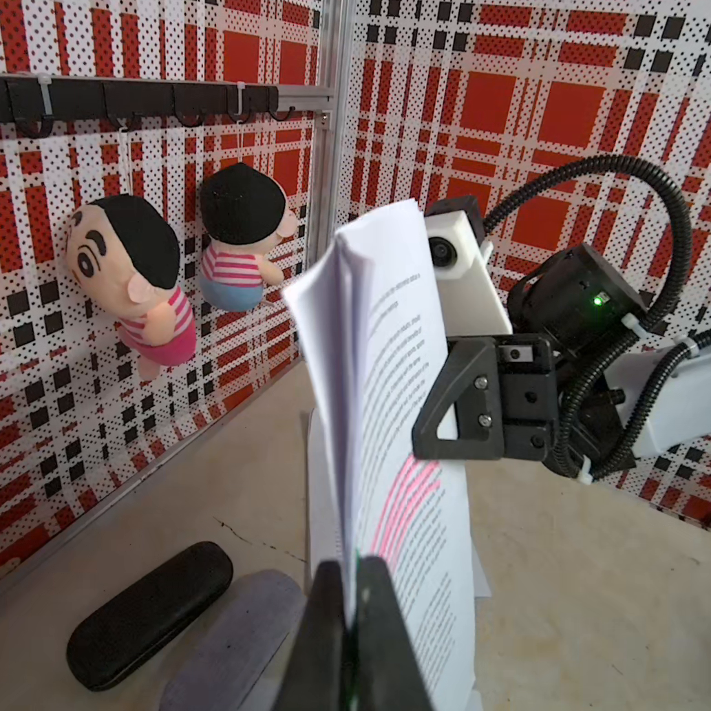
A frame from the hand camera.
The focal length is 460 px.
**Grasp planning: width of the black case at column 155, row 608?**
roughly 64 mm

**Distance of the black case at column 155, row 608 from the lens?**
roughly 454 mm

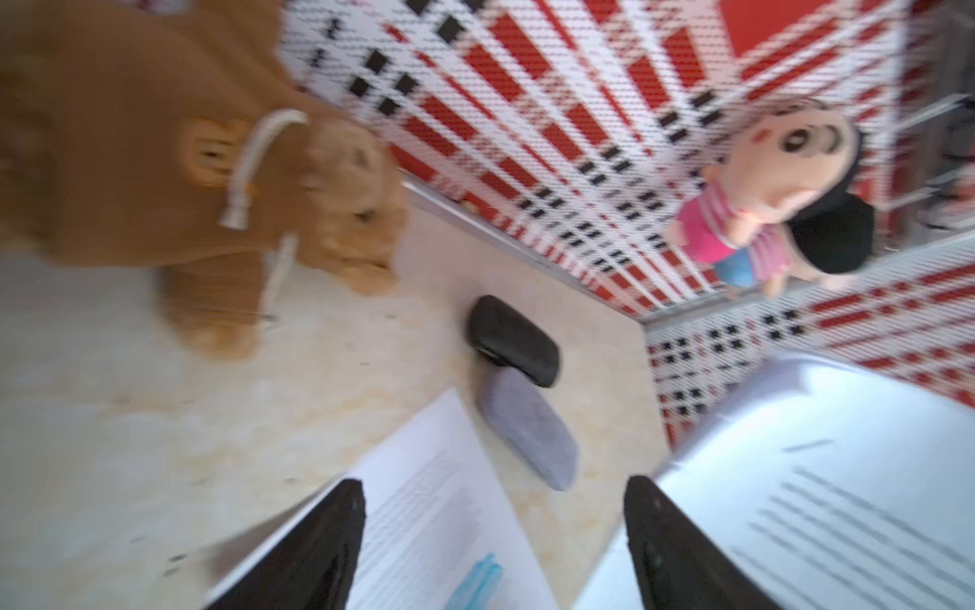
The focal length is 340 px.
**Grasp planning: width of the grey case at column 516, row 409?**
roughly 62 mm

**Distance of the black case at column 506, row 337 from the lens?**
roughly 384 mm

